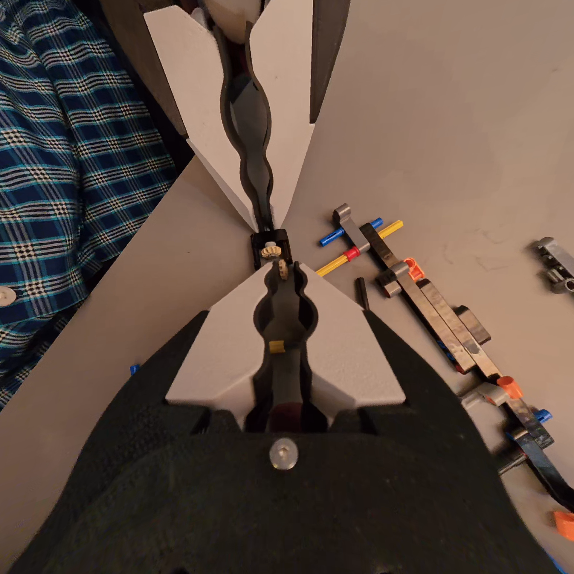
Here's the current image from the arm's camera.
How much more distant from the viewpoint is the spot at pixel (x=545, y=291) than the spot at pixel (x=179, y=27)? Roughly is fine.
about 5 centimetres
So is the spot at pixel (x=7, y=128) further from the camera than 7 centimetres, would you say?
yes
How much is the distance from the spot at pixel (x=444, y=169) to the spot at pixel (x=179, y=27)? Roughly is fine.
about 16 centimetres
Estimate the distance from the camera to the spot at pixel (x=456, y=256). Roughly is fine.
about 15 centimetres
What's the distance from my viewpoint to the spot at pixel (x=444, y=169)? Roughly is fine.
about 16 centimetres
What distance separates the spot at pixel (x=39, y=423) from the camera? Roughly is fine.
about 15 centimetres
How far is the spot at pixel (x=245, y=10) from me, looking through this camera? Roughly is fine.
about 10 centimetres
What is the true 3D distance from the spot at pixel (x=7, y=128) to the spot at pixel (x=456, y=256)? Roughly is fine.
about 26 centimetres
